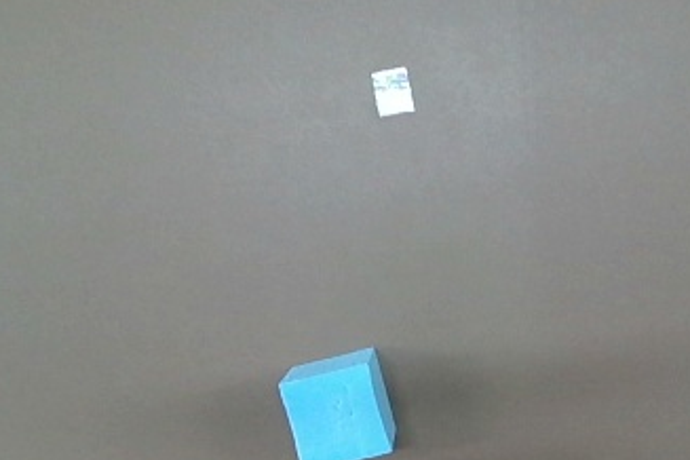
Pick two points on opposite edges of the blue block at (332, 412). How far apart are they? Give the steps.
True size ≈ 6.4 cm
Opposite edges: (290, 423), (386, 398)
Size in the image = sqrt((386 - 290)^2 + (423 - 398)^2) = 99 px
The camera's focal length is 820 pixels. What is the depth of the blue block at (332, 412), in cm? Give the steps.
Distance = focal length * true size / size in the image = 820 * 6.4 / 99 = 53.0 cm
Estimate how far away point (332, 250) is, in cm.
57.3
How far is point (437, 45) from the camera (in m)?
0.552
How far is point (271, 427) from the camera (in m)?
0.592
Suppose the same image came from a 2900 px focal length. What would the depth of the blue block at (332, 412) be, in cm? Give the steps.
Distance = focal length * true size / size in the image = 2900 * 6.4 / 99 = 187.5 cm
